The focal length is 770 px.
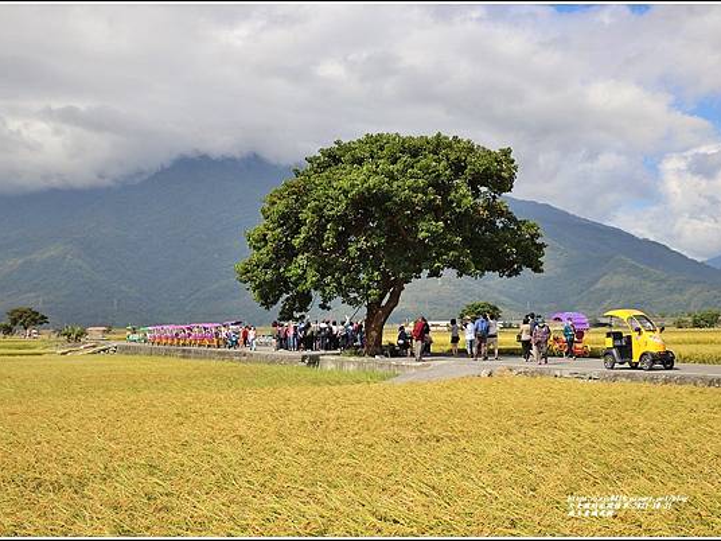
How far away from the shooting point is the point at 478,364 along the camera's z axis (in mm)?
22950

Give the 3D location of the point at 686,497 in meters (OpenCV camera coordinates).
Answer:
(3.18, 2.21, 7.50)

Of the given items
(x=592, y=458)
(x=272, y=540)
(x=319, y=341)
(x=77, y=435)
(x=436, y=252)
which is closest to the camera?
(x=272, y=540)

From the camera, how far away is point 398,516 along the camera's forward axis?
23.2 ft

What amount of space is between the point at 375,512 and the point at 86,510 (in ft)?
9.20

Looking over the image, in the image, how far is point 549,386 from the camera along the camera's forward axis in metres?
17.2

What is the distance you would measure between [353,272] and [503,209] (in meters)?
6.69

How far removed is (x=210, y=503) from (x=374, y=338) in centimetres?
2293

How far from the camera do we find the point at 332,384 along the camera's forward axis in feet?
67.9

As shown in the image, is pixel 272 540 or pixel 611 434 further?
pixel 611 434

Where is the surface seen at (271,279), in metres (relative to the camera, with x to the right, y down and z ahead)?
(-3.73, 0.36, 32.05)

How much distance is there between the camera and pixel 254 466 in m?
9.18

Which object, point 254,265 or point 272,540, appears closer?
point 272,540

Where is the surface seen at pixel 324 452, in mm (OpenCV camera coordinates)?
(-462, 2364, 9967)

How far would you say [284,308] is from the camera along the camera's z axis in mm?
33645

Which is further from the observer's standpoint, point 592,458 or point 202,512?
point 592,458

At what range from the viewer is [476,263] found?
30110 mm

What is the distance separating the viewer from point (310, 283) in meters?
29.2

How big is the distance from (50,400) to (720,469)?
13.8 m

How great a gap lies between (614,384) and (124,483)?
41.1ft

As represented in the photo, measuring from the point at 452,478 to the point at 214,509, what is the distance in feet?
8.61

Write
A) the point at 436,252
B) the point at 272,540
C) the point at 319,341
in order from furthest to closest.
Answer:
the point at 319,341
the point at 436,252
the point at 272,540

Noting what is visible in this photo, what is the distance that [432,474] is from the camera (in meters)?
8.63
